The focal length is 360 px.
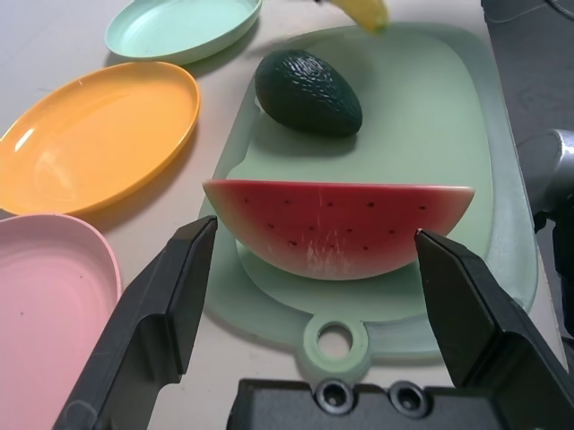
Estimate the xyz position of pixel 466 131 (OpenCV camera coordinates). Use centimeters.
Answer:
(13.4, -6.4, 26.1)

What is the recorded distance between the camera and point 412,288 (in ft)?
0.649

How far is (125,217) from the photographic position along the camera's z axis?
283 millimetres

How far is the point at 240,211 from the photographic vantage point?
7.30 inches

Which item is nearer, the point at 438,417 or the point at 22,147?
the point at 438,417

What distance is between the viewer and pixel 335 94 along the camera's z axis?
0.260 m

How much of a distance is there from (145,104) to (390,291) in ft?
1.007

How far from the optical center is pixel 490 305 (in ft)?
0.271

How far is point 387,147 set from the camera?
26.8 centimetres

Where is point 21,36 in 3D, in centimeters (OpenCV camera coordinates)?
(-40.9, -28.0, 54.3)

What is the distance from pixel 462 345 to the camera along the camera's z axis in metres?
0.091

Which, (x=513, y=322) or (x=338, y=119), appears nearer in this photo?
(x=513, y=322)

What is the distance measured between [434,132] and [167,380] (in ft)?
0.824

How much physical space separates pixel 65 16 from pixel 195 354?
60.5 cm

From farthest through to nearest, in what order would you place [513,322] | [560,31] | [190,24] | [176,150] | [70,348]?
1. [560,31]
2. [190,24]
3. [176,150]
4. [70,348]
5. [513,322]

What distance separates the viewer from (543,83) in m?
1.256

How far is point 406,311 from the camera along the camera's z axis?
191mm

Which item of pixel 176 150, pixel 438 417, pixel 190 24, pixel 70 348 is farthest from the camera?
pixel 190 24

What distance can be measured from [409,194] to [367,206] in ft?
0.065

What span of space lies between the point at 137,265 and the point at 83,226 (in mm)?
46

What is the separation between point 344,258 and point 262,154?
5.35 inches

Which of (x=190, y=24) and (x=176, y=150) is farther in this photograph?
(x=190, y=24)

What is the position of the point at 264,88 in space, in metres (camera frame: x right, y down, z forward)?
(-0.017, -0.102, 0.279)
